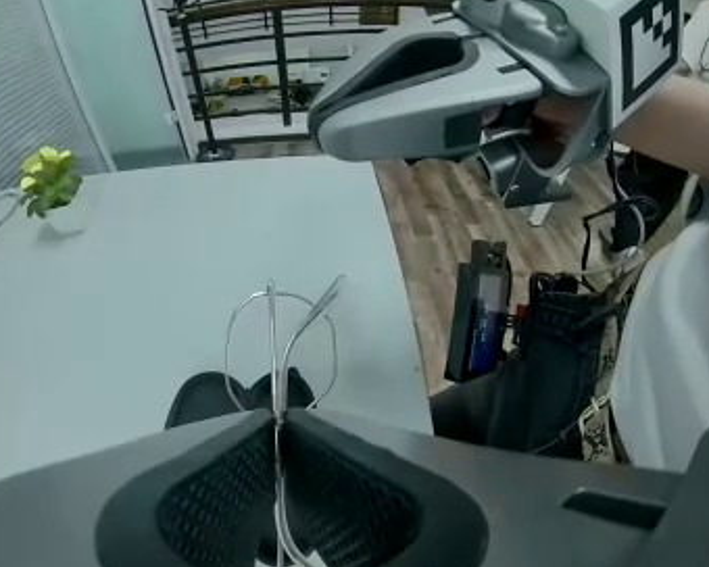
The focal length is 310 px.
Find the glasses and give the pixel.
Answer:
(278,342)

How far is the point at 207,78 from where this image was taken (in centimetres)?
193.1

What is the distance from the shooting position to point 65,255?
15.02 inches

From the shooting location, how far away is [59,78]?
25.44 inches

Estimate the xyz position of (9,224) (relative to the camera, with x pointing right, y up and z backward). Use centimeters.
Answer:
(-72.9, 12.0, -41.1)

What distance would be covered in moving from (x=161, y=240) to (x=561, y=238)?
2.024 meters

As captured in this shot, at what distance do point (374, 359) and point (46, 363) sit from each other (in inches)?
15.93

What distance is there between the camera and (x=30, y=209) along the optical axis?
33.7 centimetres

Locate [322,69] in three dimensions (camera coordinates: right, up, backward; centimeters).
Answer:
(-17.4, 160.1, -206.6)

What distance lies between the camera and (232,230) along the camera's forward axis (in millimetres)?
450

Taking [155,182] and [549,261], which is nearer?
[155,182]

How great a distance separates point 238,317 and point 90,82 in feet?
5.163

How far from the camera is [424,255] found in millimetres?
1572

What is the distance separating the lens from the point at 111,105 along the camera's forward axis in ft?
3.728

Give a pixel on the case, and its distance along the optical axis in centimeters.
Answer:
(207, 401), 27.1 centimeters

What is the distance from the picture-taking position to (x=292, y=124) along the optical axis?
2.166m

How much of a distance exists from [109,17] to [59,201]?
141.0cm

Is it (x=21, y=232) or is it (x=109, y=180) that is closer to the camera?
(x=21, y=232)

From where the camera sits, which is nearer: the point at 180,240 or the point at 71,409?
the point at 71,409
